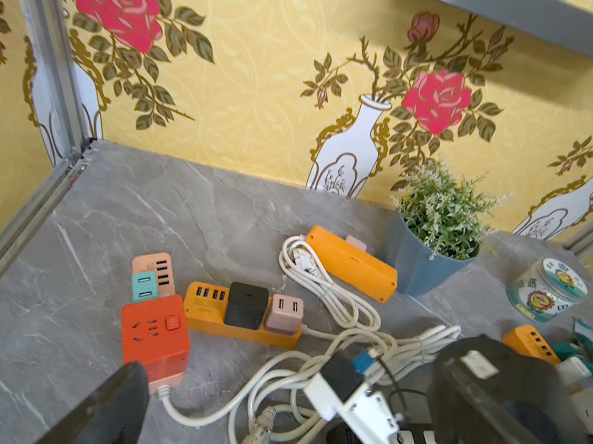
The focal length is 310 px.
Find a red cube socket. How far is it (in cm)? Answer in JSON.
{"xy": [153, 338], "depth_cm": 29.8}
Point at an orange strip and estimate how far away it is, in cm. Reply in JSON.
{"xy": [206, 314], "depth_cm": 39.2}
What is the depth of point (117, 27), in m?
0.486
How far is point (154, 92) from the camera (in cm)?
55.3
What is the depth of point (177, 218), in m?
0.519
